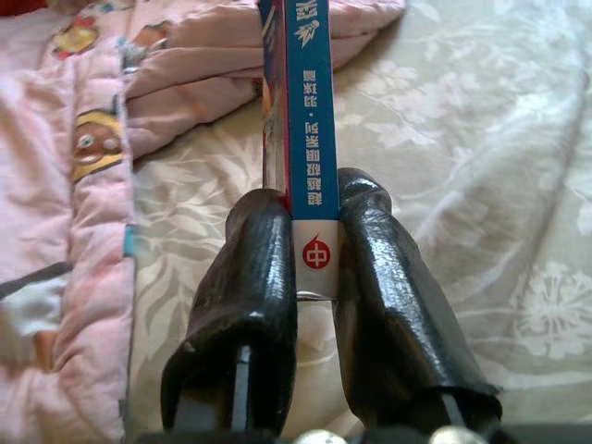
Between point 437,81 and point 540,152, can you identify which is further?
point 437,81

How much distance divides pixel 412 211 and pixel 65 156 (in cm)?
28.3

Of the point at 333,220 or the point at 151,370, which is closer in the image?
the point at 333,220

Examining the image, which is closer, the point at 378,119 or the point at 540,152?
the point at 540,152

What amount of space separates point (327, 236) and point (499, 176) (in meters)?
0.240

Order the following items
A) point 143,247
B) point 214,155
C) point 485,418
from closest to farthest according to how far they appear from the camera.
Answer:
point 485,418
point 143,247
point 214,155

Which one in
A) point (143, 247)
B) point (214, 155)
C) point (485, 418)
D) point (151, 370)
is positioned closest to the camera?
point (485, 418)

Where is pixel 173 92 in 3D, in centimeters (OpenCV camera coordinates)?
(-11.7, -12.3, 36.0)

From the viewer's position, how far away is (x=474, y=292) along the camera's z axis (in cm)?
21.4

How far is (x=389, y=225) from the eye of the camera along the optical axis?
0.072 m

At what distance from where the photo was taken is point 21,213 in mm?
268

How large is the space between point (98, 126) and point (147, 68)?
0.080 m

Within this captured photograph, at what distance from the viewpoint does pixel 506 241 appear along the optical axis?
0.230 meters

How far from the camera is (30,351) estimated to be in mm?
219

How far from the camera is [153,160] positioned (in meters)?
0.348

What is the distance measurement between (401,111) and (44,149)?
0.315m

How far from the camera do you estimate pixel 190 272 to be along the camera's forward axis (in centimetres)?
25.7

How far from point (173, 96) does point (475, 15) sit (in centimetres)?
38.1

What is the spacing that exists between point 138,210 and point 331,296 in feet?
0.872

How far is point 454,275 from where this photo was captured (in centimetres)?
22.1

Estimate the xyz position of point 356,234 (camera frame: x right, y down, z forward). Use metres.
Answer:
(0.012, 0.003, 0.070)

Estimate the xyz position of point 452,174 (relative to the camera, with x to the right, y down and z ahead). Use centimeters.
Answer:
(12.1, -3.3, 28.0)

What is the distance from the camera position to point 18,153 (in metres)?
0.300
